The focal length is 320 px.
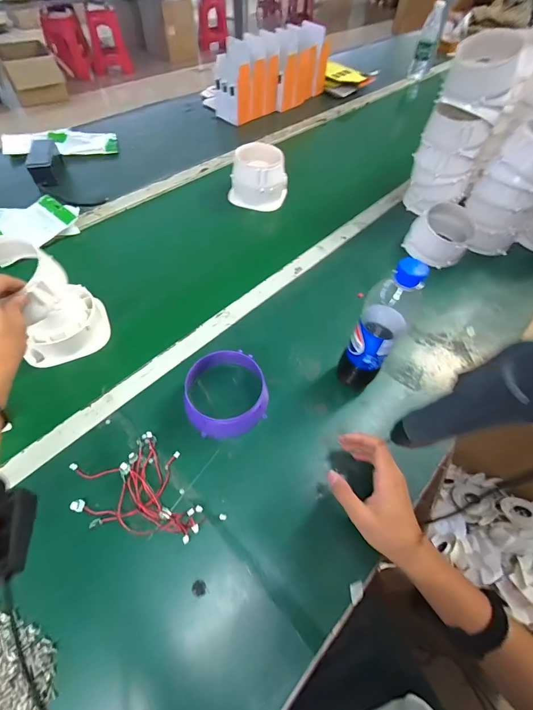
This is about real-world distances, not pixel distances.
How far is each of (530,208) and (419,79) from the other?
0.96 meters

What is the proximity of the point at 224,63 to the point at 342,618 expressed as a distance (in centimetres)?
125.0

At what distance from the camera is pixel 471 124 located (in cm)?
58.9

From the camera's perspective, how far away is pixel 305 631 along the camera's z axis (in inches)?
13.82

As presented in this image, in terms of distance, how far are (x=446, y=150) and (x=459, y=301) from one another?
1.026ft

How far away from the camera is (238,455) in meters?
0.45

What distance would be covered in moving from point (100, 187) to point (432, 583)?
3.658 ft

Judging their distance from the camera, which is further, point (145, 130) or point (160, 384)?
point (145, 130)

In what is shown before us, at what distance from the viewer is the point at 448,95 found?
720mm

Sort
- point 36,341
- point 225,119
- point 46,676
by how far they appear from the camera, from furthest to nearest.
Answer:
point 225,119
point 36,341
point 46,676

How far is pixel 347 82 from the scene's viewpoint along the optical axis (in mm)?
1129

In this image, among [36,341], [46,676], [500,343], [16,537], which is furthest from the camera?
[500,343]

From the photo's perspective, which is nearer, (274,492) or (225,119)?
(274,492)

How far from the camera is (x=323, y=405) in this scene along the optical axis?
1.673ft

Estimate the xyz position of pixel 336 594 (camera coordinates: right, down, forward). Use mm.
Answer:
(82, 280, 369)

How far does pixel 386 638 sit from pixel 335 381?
1.361ft

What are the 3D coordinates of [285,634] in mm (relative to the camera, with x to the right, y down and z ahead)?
(21, 312, 351)

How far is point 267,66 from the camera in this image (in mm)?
910

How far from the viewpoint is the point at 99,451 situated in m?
0.44

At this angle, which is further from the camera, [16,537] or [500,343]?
[500,343]

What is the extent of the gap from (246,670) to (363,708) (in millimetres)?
238

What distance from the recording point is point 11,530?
26.9 cm

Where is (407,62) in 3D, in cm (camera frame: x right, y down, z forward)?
(56.8, -118.3, 127.4)
